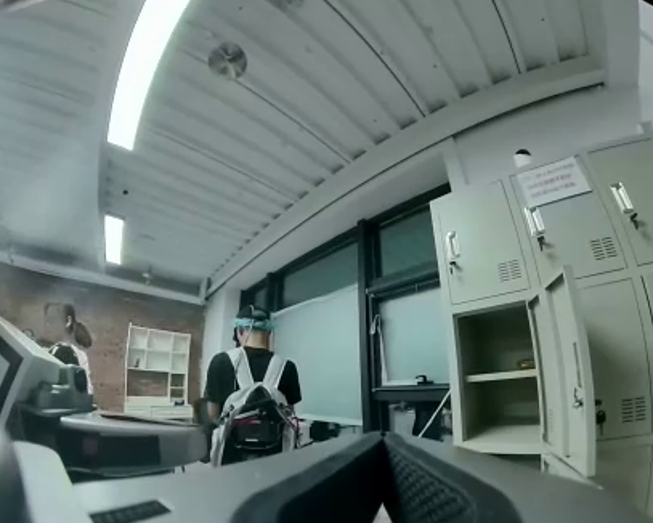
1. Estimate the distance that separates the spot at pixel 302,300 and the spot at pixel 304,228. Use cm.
87.0cm
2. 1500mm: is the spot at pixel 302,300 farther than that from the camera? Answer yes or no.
Yes
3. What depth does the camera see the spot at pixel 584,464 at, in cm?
17.3cm
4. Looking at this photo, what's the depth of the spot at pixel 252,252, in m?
3.245m
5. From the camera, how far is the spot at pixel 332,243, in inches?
105.3in
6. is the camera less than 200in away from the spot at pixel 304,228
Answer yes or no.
Yes
